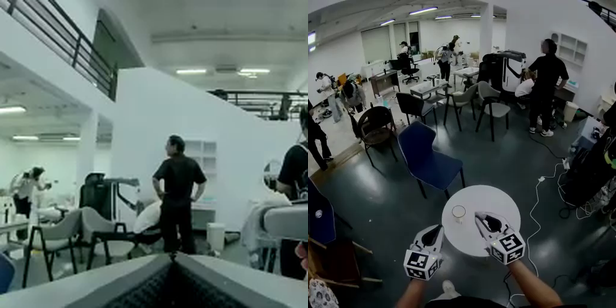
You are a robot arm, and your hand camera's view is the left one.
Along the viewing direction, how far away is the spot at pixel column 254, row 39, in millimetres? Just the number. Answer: 6967
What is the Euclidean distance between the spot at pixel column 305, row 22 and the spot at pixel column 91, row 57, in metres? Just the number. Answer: 6.759
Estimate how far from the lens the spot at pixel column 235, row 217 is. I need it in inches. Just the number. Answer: 186.8
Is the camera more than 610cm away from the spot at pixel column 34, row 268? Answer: nope
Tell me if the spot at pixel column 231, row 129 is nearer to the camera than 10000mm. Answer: yep
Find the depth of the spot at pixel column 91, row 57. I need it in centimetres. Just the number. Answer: 497.6
